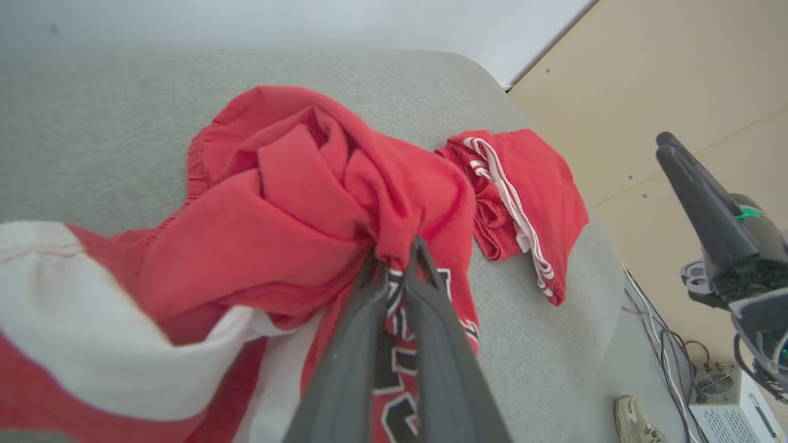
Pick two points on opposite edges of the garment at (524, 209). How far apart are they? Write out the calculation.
True span ≈ 18.9 cm
Edges: (490, 134), (564, 296)
Span in pixels = √((564 - 490)² + (296 - 134)²) = 178 px
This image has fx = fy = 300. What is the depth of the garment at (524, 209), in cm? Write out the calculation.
Depth = focal length × true span / span in pixels = 300 × 18.9 / 178 = 31.9 cm
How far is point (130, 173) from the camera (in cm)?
18.4
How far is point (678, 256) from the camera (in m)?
0.96
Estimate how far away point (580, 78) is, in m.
1.09
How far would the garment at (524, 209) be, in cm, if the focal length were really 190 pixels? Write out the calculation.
Depth = focal length × true span / span in pixels = 190 × 18.9 / 178 = 20.2 cm
